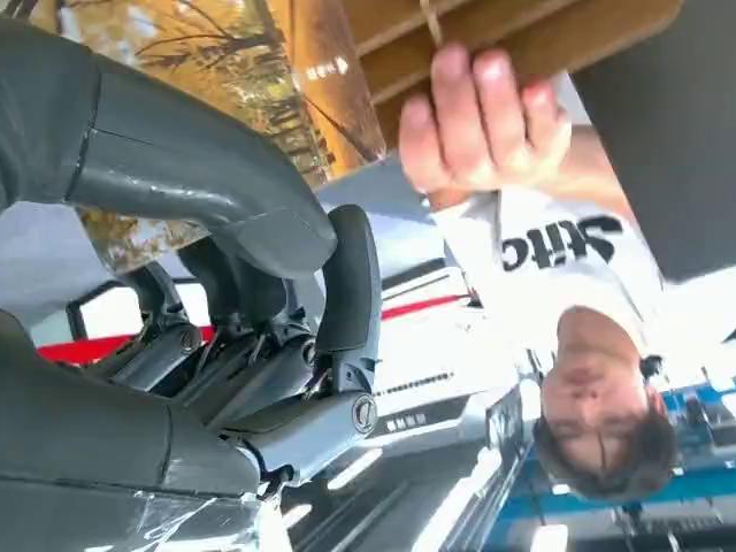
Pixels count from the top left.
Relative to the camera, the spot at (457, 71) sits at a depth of 21.6 cm.
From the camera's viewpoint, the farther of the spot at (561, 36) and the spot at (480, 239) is the spot at (480, 239).
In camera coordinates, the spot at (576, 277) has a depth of 86.5 cm.
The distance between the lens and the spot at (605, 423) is 73.6 cm.
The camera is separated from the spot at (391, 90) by 22.9 cm.
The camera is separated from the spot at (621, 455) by 72.3 cm.
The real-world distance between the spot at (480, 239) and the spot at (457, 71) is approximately 75.9 cm.
